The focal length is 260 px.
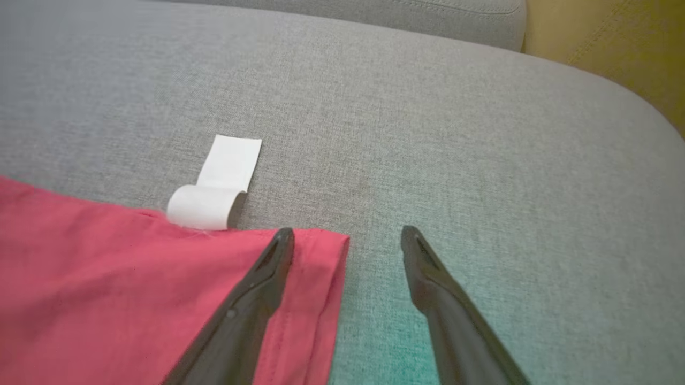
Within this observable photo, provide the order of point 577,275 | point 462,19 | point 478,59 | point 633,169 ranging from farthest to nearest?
point 462,19 → point 478,59 → point 633,169 → point 577,275

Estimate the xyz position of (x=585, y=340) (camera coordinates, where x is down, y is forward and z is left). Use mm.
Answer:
(59, 117, -112)

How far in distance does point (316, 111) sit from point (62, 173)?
13.5 cm

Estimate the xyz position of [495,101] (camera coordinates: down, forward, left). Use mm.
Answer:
(-79, 182, -106)

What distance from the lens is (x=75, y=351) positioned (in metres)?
0.091

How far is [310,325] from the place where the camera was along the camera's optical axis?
0.341 ft

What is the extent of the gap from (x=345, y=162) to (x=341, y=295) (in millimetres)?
71

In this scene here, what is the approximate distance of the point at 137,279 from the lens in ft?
0.328

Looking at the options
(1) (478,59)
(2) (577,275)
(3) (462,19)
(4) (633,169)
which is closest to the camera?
(2) (577,275)

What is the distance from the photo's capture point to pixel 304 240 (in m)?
0.111

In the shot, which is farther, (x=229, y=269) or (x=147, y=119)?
(x=147, y=119)

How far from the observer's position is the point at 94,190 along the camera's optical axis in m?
0.124

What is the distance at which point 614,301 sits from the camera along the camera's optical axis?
127mm

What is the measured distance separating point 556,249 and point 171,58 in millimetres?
257

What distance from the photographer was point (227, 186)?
0.420 feet

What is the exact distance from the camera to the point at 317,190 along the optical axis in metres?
0.135

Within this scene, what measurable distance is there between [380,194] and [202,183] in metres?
0.089

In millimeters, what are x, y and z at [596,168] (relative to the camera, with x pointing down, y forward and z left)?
(-30, 164, -164)

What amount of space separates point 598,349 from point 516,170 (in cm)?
9.7

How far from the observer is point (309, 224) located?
4.98 inches

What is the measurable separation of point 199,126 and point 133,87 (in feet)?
0.185

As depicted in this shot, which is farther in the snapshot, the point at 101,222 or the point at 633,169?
the point at 633,169

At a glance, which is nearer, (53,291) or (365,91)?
(53,291)
